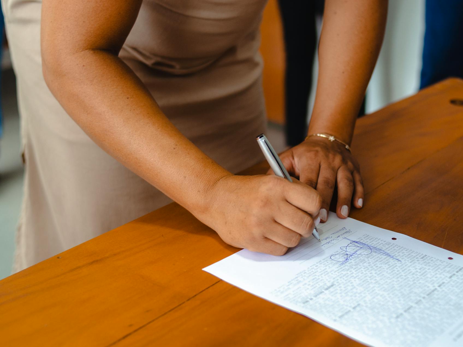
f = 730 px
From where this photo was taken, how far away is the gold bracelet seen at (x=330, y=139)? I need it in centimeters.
92.6cm
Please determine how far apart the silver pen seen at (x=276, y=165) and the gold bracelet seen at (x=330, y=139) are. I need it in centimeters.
14.8cm
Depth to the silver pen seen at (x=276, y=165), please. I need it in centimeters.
80.0cm
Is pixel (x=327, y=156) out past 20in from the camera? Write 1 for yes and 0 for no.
1
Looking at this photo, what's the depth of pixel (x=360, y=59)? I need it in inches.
38.3in
